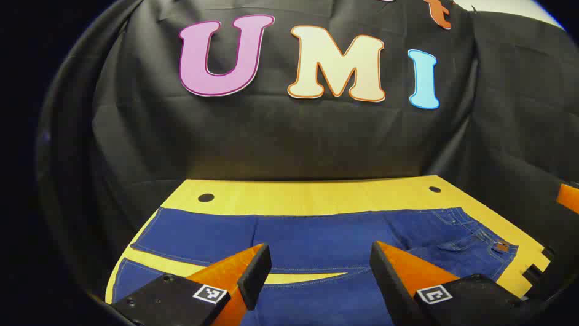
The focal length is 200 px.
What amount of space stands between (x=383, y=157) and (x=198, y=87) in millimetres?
716

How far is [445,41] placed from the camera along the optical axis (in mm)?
503

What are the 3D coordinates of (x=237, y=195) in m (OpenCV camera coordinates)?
(-0.163, 0.111, 0.588)

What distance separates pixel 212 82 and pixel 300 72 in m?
0.273

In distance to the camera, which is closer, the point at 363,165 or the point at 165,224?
the point at 165,224

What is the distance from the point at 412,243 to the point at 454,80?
83.0cm

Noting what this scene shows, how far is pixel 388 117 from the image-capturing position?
2.099 ft

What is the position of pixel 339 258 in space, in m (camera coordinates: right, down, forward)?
(0.091, 0.213, 0.336)

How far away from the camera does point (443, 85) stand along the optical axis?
593 mm

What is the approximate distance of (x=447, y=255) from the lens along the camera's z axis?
11.32 inches

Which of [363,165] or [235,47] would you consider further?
[363,165]

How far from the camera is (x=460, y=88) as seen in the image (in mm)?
604

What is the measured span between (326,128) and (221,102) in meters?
0.352

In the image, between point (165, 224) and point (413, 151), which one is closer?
point (165, 224)

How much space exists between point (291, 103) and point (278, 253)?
0.474m

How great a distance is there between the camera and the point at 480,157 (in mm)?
669

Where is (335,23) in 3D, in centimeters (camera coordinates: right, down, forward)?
(12.2, -52.3, 47.8)

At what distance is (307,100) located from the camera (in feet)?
1.924

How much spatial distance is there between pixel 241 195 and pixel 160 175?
329 millimetres

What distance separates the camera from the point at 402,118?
25.42 inches

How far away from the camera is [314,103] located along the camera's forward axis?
0.592m
